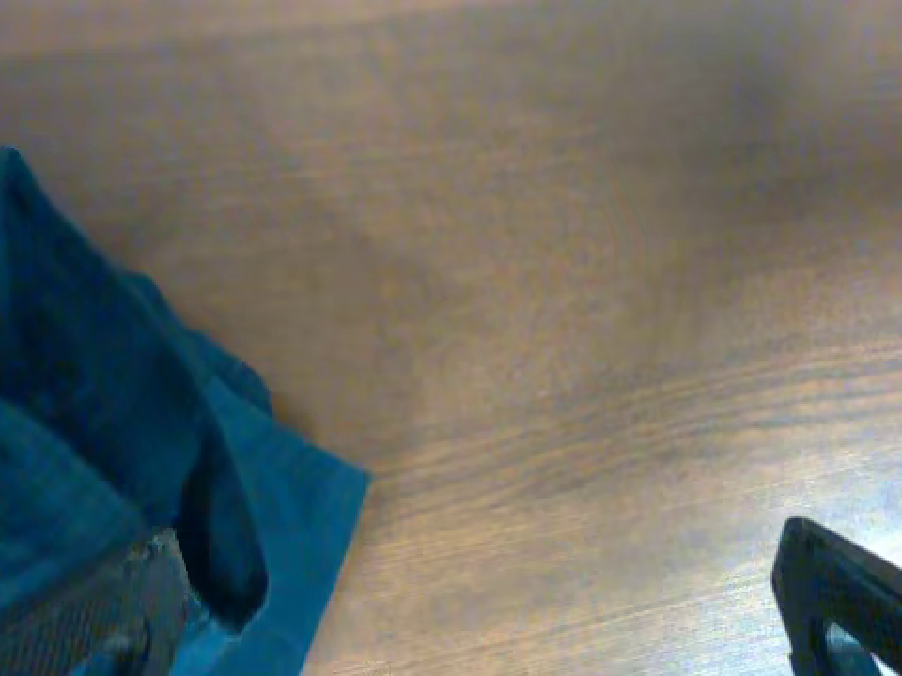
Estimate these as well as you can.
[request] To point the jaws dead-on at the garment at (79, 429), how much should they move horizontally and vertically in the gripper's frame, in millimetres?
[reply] Left 131 mm and down 40 mm.
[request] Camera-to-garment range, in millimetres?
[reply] 196 mm.
